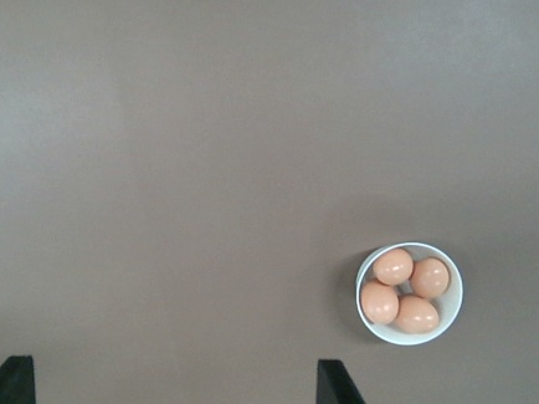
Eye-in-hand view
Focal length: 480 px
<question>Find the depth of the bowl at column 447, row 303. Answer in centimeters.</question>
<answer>54.0 centimeters.</answer>
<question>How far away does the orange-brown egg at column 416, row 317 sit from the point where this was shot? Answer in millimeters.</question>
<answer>524 millimeters.</answer>
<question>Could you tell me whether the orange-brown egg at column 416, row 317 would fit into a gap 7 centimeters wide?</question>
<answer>Yes.</answer>
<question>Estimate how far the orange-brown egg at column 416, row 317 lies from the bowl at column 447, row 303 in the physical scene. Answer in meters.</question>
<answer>0.047 meters.</answer>
